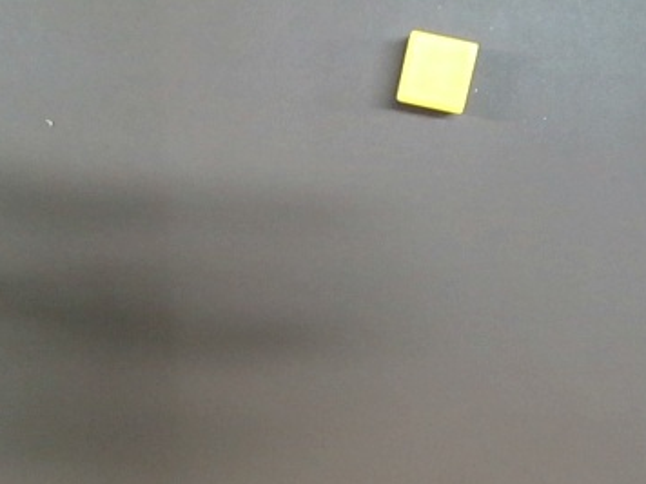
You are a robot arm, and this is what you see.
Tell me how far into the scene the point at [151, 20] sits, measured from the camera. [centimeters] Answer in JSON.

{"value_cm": 58.1}

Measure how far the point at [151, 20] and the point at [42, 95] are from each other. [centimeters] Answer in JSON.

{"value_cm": 11.1}

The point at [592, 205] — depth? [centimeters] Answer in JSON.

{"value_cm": 57.4}

